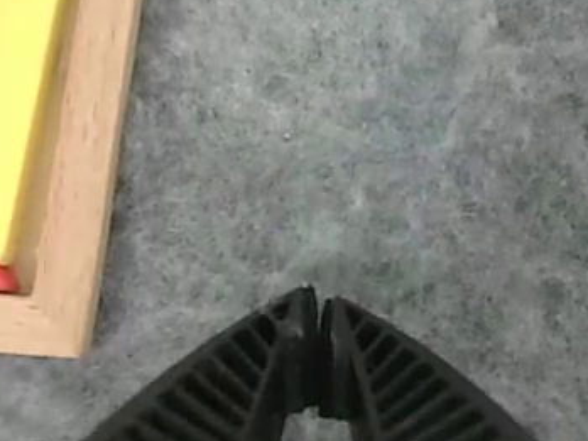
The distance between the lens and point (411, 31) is 0.154 metres.
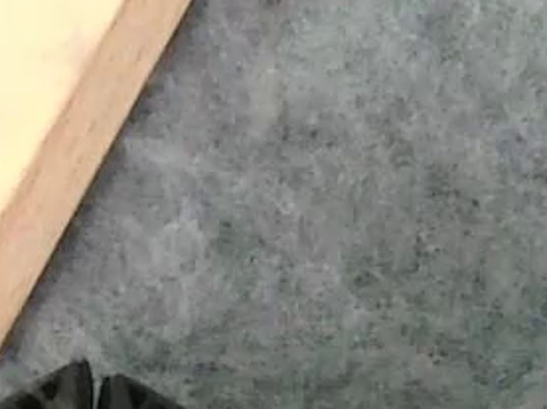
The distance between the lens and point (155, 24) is 0.155 metres.
